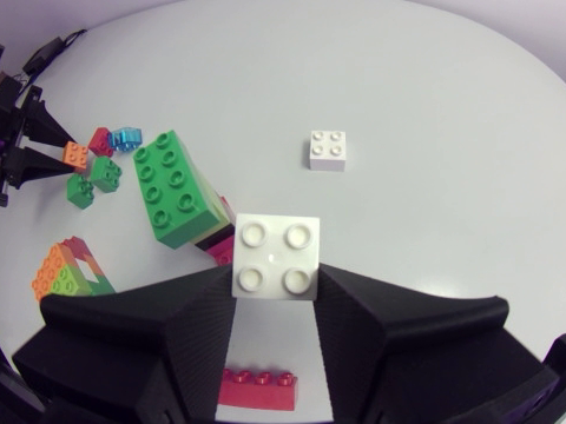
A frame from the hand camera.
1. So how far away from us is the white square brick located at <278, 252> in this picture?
0.098 metres
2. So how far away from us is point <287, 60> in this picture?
0.308 metres
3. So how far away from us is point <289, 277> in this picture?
0.096 metres
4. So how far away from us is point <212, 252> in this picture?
0.203 metres
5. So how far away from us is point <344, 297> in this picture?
0.070 metres
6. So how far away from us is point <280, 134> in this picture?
0.262 metres
